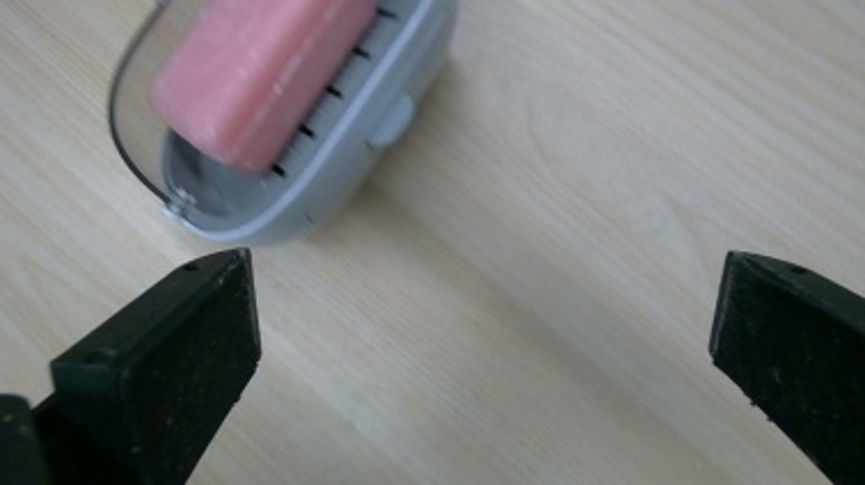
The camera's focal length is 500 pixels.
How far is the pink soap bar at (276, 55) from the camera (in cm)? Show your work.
Physical span ≈ 4.5 cm
Endpoints: (206, 7), (324, 88)
Span in pixels = √((324 − 206)² + (88 − 7)²) = 143 px
Distance from the camera = focal length × physical span ÷ span in pixels = 500 × 4.5 ÷ 143 = 15.7 cm
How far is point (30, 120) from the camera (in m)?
0.227
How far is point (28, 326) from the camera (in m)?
0.218
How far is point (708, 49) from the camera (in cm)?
20.3
